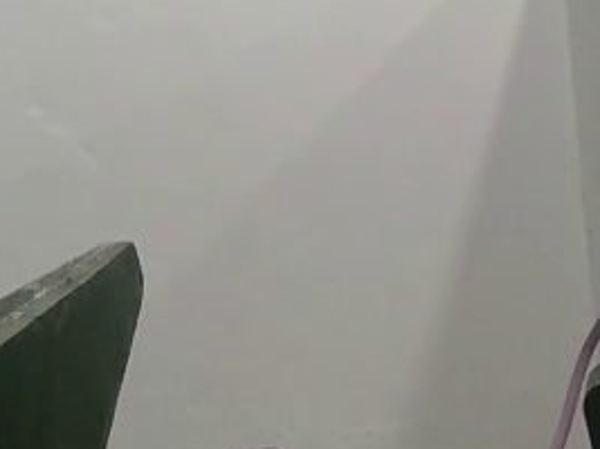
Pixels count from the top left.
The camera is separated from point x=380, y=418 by 104.2 centimeters.
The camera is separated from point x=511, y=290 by 109.8 centimeters.
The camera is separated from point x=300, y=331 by 100.1 centimeters.
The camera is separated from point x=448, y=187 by 106.0 centimeters.
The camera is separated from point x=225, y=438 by 97.7 centimeters.
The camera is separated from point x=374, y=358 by 103.5 centimeters.
